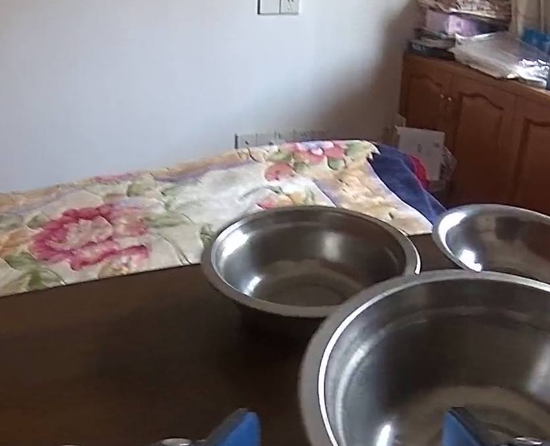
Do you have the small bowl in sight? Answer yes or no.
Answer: yes
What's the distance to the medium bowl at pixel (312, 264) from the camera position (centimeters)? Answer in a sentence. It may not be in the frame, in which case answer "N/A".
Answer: In camera coordinates, the medium bowl at pixel (312, 264) has a depth of 33.4 cm.
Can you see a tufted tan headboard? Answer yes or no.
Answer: no
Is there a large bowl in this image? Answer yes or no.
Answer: yes
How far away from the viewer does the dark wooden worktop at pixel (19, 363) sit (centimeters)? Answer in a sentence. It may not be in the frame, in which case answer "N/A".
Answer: From where the picture was taken, the dark wooden worktop at pixel (19, 363) is about 26.7 cm away.
